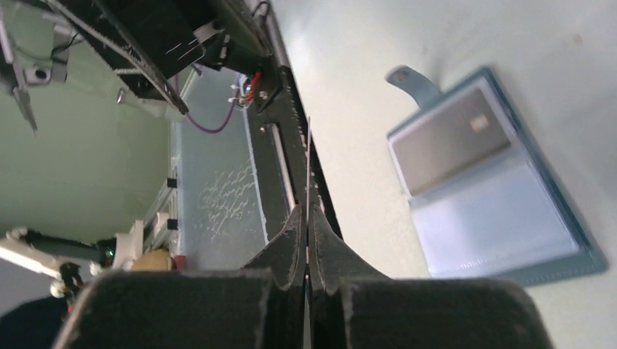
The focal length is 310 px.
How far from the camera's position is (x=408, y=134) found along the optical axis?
0.278 meters

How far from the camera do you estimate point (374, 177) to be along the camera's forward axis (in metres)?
0.317

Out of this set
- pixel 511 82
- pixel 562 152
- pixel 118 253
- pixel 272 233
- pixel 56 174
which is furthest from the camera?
pixel 56 174

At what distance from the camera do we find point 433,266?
0.243 metres

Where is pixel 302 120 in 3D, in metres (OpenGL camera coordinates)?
(-0.012, 0.075, -0.436)

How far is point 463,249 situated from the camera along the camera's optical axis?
0.227m

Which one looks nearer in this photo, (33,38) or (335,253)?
(335,253)

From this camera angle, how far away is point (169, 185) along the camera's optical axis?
2.747 feet

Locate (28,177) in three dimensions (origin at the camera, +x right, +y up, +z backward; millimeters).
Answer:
(-1151, -13, -1264)

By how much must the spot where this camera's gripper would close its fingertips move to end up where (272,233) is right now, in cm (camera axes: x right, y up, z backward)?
(-5.2, -6.5, -28.6)

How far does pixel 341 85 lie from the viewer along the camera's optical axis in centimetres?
37.9

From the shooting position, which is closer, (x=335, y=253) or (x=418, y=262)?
(x=335, y=253)

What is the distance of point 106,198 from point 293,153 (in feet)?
4.644

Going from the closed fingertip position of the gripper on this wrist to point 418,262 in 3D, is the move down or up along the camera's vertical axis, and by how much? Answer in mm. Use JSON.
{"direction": "down", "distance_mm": 57}

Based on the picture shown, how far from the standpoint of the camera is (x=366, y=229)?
1.031 ft

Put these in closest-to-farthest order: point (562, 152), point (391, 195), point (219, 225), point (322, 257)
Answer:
point (322, 257) → point (562, 152) → point (391, 195) → point (219, 225)

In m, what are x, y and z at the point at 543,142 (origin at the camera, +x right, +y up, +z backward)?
(0.154, 0.021, -0.207)

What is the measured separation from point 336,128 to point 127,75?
0.744 ft

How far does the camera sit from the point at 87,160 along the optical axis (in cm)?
130.6

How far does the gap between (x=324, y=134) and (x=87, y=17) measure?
26.2 cm

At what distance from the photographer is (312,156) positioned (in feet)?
1.319

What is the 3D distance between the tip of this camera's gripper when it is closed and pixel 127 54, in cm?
13.5

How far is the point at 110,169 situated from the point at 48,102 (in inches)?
14.32

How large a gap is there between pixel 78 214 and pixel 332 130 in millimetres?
1603

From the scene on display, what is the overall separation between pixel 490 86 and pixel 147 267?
82.6 cm

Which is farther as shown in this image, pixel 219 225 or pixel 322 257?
pixel 219 225

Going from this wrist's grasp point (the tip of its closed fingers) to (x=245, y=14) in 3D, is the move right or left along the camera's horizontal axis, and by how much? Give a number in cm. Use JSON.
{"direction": "left", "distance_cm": 3.7}
